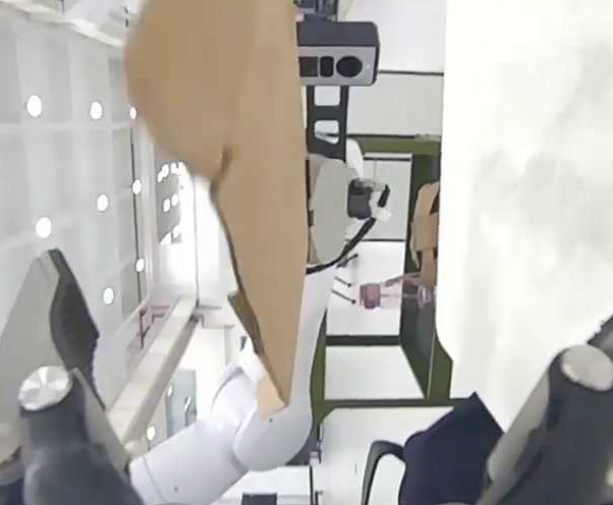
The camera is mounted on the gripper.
<question>what is distance of the spot at pixel <516, 359> to the camera
Measure in centimeters. Leave out the unit.</question>
<answer>46.9</answer>
<question>What's the distance between the spot at pixel <63, 473> and the spot at pixel <22, 325>, in centimeters? Leave out the unit.</question>
<answer>4.1</answer>
<question>Estimate depth: the spot at pixel <604, 315>. Measure in centimeters. Leave out the unit.</question>
<answer>33.1</answer>
<question>Say the depth of the spot at pixel <203, 251>. Measure in centimeters. Leave out the unit.</question>
<answer>724.8</answer>
<question>depth from camera for the spot at pixel <14, 436>
Measure in centimeters. Leave out the unit.</question>
<answer>8.2</answer>
